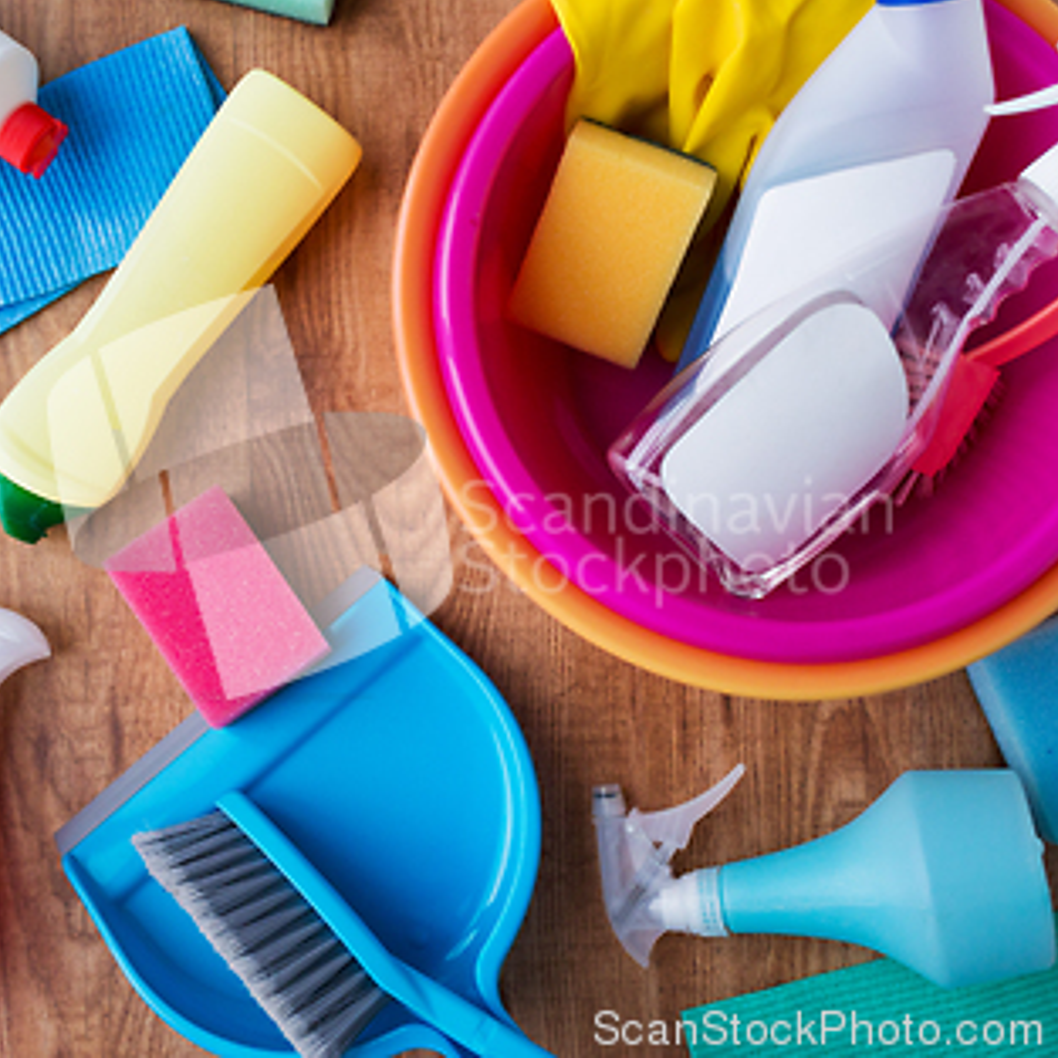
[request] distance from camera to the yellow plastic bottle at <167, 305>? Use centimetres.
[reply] 55.7 cm
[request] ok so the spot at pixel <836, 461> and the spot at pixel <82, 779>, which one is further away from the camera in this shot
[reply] the spot at pixel <82, 779>
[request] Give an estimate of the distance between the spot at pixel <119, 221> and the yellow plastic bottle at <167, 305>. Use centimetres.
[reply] 5.2 cm
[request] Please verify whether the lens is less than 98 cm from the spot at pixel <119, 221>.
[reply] yep
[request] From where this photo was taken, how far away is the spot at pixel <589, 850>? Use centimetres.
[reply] 58.2 cm
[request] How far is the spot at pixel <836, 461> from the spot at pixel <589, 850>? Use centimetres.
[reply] 22.1 cm
